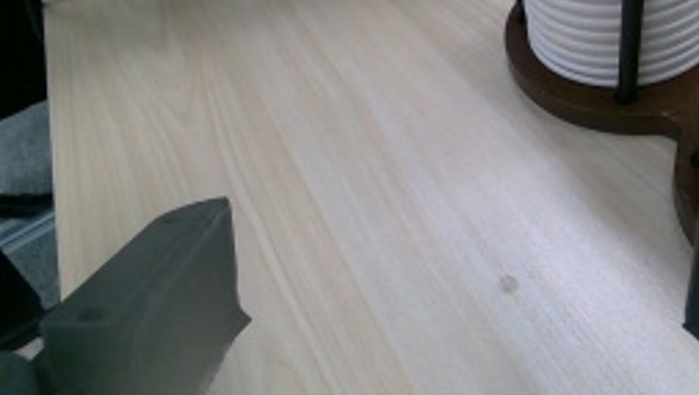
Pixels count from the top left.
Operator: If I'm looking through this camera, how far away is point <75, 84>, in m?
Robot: 0.358 metres
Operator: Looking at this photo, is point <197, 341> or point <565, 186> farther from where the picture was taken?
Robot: point <565, 186>
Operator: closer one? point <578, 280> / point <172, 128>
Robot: point <578, 280>
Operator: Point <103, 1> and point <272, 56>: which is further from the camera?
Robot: point <103, 1>
